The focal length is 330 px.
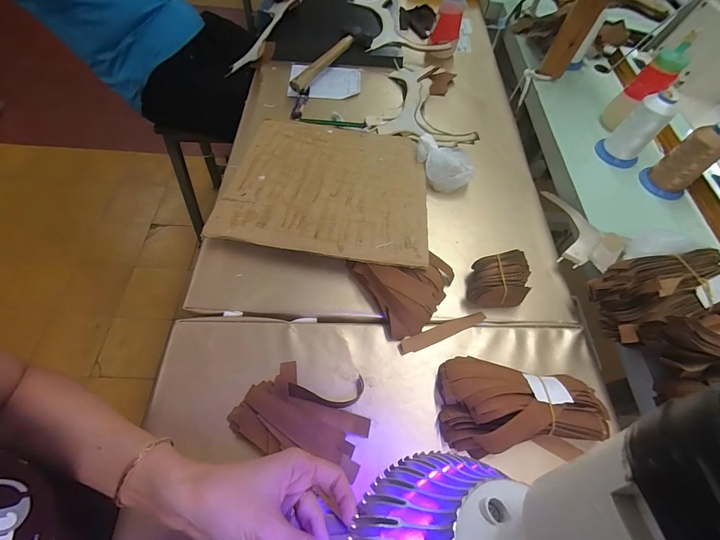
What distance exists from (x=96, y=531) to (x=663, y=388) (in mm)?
580

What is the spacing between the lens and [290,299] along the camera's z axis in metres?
0.45

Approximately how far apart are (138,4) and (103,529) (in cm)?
82.2

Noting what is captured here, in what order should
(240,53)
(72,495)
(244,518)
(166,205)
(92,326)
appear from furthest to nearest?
(166,205) > (92,326) > (240,53) > (72,495) > (244,518)

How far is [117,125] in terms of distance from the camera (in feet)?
4.45

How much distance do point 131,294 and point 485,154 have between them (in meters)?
1.17

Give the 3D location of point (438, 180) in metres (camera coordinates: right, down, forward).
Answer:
(0.124, -0.143, 0.533)

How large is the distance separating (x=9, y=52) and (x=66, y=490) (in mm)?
1587

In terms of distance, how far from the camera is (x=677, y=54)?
49.7 centimetres

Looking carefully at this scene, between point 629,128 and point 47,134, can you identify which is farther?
point 47,134

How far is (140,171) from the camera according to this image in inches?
49.50

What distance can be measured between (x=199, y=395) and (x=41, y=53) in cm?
146.6

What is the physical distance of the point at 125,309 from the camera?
109.7 cm

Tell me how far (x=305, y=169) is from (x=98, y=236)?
44.11 inches

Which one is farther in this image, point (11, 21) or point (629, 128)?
point (11, 21)

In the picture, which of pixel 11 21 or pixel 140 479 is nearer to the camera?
pixel 140 479

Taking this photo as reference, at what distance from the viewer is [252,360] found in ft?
1.30

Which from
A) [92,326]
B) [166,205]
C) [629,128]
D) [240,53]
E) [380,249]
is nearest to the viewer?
[380,249]

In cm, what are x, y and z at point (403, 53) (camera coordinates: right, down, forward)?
(8.5, -42.8, 66.3)

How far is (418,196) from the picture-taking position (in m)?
0.51

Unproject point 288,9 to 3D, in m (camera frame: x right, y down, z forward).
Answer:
(-0.143, -0.520, 0.668)

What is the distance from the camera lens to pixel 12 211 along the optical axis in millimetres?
1224

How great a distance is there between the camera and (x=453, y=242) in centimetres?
49.9
